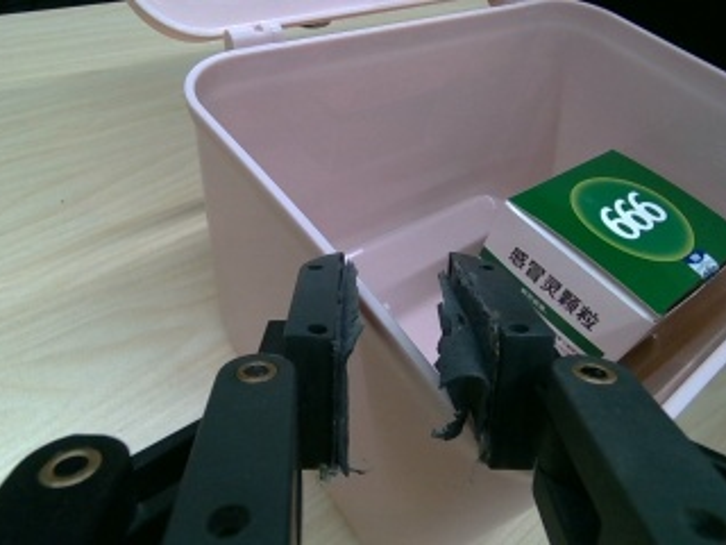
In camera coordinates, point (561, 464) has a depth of 0.070 metres.
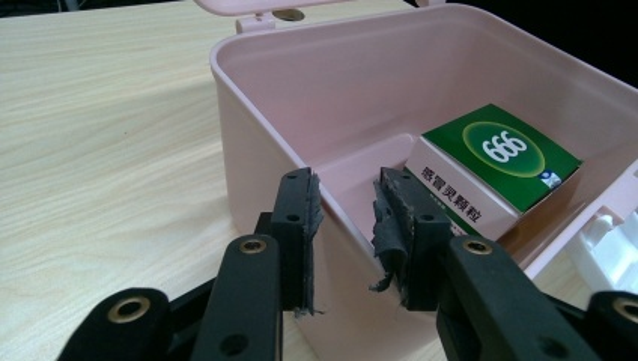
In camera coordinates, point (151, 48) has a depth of 0.368 metres.
